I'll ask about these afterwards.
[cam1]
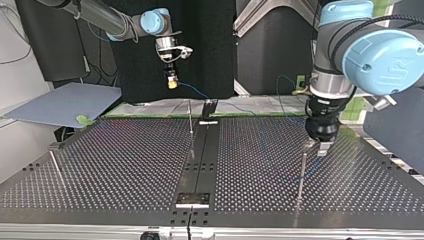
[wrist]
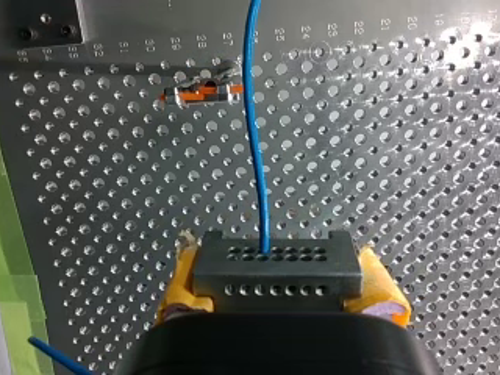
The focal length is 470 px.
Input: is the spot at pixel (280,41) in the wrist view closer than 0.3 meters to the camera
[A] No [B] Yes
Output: [A] No
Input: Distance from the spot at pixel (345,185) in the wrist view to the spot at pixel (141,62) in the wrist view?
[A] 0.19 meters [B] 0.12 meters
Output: [A] 0.19 meters
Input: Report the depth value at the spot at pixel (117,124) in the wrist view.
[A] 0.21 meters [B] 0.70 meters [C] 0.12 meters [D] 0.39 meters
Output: [D] 0.39 meters
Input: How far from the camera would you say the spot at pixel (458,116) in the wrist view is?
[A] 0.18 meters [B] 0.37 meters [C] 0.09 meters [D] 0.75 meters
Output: [B] 0.37 meters
